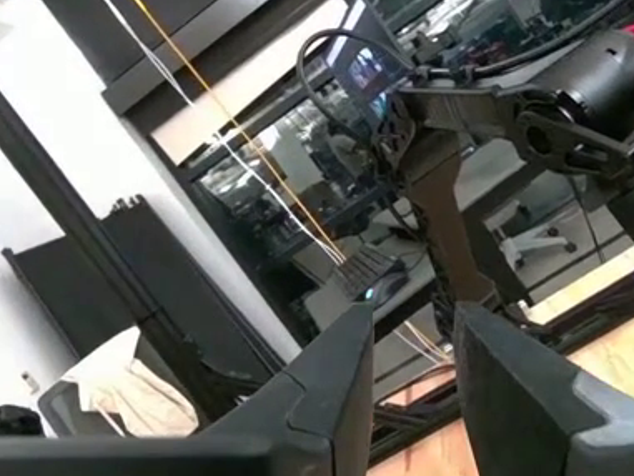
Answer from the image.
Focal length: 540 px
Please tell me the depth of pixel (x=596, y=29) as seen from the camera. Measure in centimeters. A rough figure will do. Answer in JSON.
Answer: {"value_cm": 29}
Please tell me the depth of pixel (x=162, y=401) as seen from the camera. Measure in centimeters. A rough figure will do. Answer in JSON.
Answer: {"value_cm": 193}
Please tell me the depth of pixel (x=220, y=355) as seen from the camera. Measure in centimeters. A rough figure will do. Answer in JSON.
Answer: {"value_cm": 340}
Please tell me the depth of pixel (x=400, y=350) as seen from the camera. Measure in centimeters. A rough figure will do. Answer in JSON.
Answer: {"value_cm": 307}
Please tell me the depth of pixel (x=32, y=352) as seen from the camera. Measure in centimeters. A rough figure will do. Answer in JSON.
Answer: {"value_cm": 309}
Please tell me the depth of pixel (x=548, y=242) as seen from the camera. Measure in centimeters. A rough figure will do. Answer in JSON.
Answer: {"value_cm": 314}
